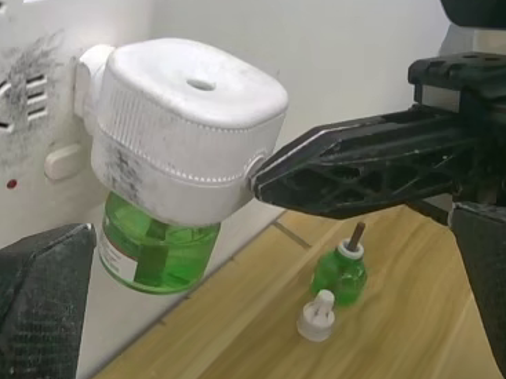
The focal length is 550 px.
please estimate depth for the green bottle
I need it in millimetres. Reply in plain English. About 176 millimetres.
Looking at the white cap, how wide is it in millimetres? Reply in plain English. About 28 millimetres, judging by the image.
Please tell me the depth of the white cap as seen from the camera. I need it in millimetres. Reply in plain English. Somewhere near 442 millimetres.
